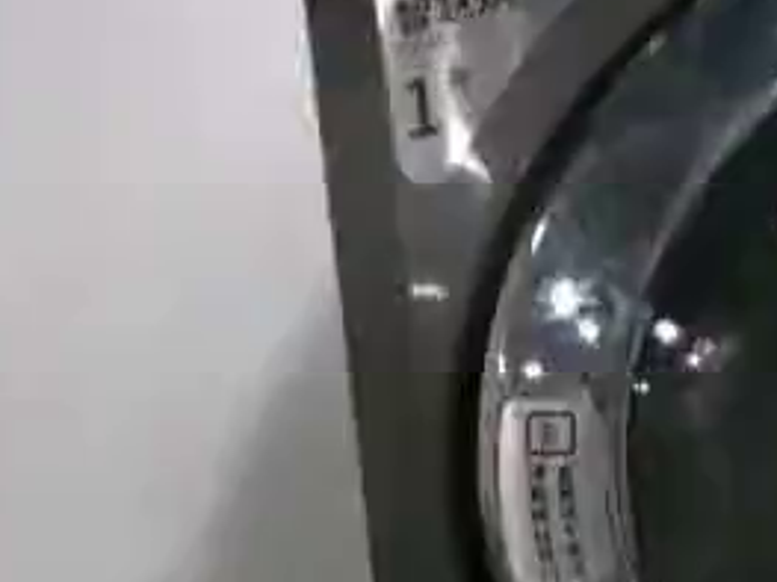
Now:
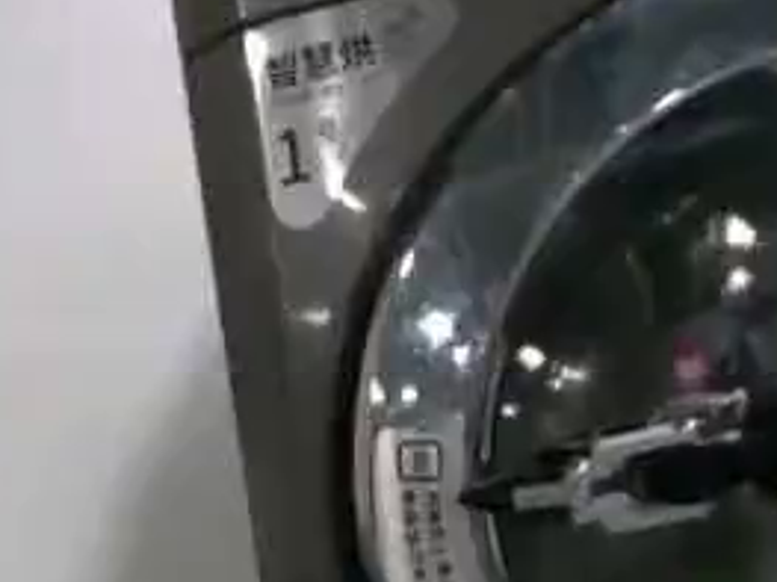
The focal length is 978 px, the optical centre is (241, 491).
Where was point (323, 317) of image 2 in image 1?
[447, 281]
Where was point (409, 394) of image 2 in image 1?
[540, 364]
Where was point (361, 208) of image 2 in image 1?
[492, 167]
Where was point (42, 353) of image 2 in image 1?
[151, 320]
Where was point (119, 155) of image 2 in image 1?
[233, 119]
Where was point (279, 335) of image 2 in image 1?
[401, 299]
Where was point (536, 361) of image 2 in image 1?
[672, 335]
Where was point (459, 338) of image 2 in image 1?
[597, 304]
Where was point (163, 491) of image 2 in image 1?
[268, 463]
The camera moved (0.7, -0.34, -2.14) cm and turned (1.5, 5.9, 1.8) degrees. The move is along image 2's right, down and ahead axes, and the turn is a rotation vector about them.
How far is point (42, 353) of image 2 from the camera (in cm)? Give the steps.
Match in image 1: (151, 320)
Lens distortion: small
Without the rotation = (151, 320) rotated by (-1.5, -5.9, -1.8) degrees = (44, 348)
Disparity in y = 348 - 353 = -5 px, too small to triangulate
Depth ≈ 141.0 cm
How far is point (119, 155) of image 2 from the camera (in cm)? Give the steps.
Match in image 1: (233, 119)
Lens distortion: small
Without the rotation = (233, 119) rotated by (-1.5, -5.9, -1.8) degrees = (121, 148)
Disparity in y = 148 - 155 = -7 px, too small to triangulate
Depth ≈ 135.7 cm
